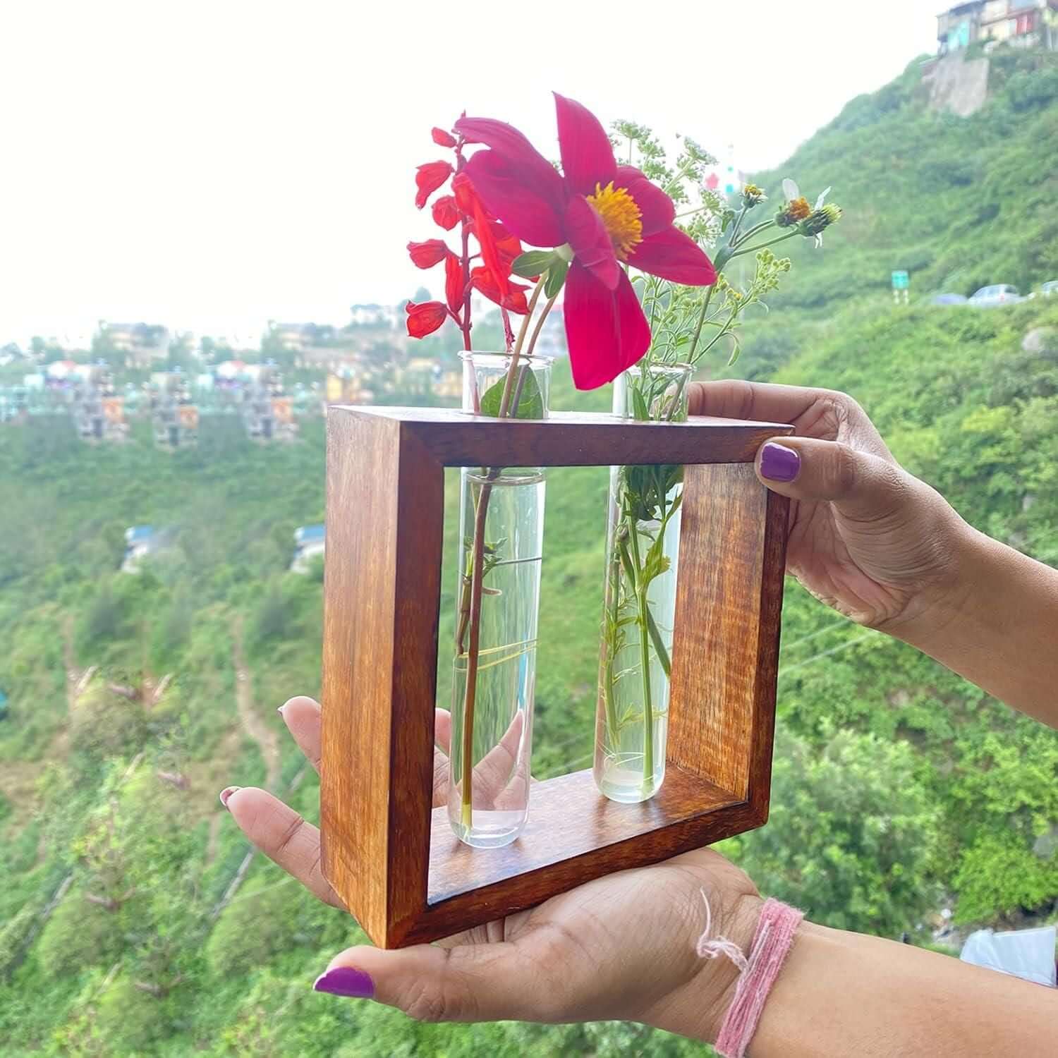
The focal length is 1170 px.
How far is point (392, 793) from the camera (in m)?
0.32
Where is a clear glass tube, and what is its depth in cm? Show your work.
Position in the image: (495, 620)
Edge pixels: (487, 844), (508, 357)
Size in pixels = √((508 - 487)² + (844 - 357)²) = 487 px
Physical size ≈ 14.8 cm
Depth = focal length · physical size / size in pixels = 1170 · 14.8 / 487 = 35.6 cm
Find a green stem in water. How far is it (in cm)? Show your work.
Position in the image: (478, 550)
Edge pixels: (461, 821), (542, 279)
Size in pixels = √((542 - 461)² + (821 - 279)²) = 548 px
Physical size ≈ 16.1 cm
Depth = focal length · physical size / size in pixels = 1170 · 16.1 / 548 = 34.4 cm
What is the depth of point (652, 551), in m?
0.38
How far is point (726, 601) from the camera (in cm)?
41.5
